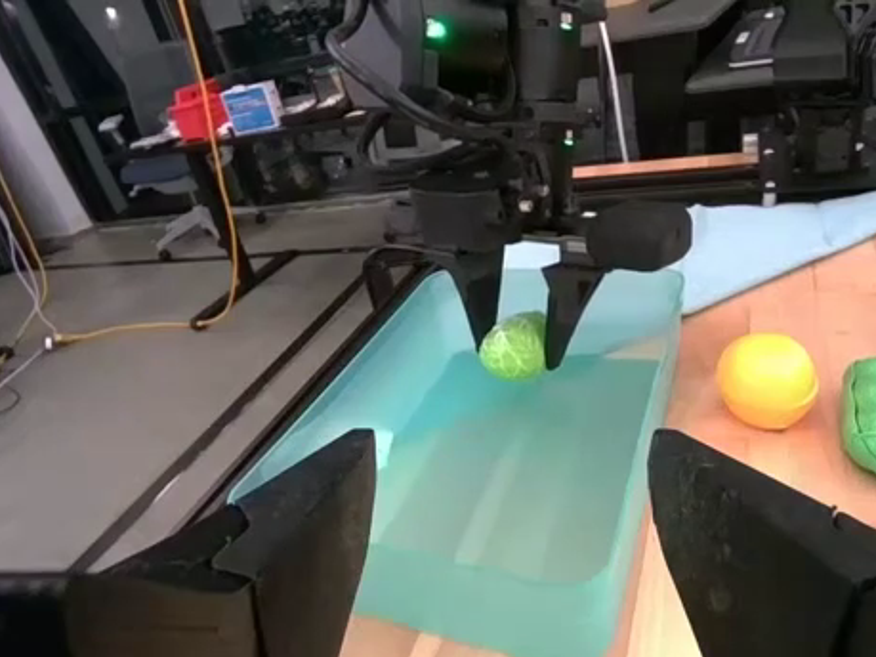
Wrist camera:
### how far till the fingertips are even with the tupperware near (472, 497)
That'd be 21.2 centimeters.

